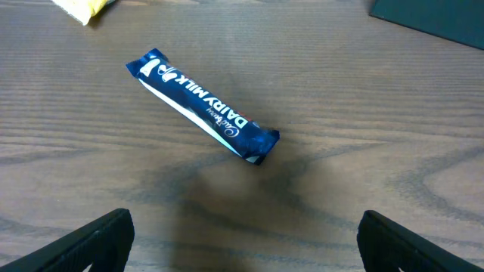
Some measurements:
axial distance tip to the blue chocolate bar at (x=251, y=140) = 9.9cm
